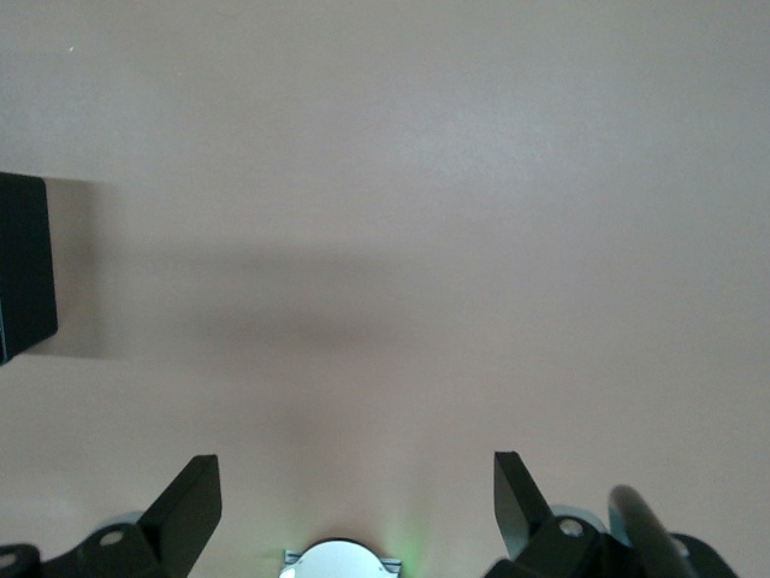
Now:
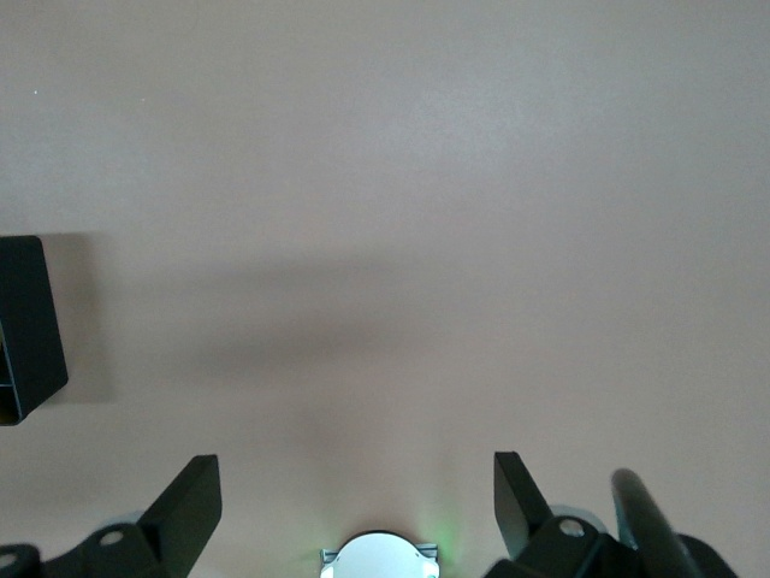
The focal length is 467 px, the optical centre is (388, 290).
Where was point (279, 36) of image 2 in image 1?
[326, 34]
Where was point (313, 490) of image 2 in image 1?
[286, 489]
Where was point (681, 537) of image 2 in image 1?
on the gripper
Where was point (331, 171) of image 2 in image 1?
[355, 175]
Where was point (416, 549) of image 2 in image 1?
[380, 563]
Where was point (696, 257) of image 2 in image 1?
[698, 314]
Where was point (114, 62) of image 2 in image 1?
[156, 31]
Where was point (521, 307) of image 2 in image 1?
[521, 338]
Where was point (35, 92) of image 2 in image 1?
[71, 48]
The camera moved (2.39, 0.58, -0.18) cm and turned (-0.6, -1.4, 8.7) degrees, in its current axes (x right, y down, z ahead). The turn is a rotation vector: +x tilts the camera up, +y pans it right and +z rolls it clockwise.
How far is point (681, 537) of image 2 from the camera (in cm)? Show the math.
In image 1: it moves with the camera, so can't triangulate
Depth by eye ≈ 10.3 cm
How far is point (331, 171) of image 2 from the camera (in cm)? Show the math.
In image 1: (355, 175)
Lens distortion: small
With the camera's turn undone = (355, 175) rotated by (0.6, 1.4, -8.7) degrees = (349, 176)
Parallax in x = 349 − 331 = 18 px
Pixels from centre = 349 − 388 = -39 px
Depth = (focal length × move right − pixels from centre × move ahead) ÷ parallax = (467 × 2.39 − (-39) × (-0.18)) ÷ 18 = (1116.13 − 7.02) ÷ 18 = 1109.11 ÷ 18 = 61.6 cm
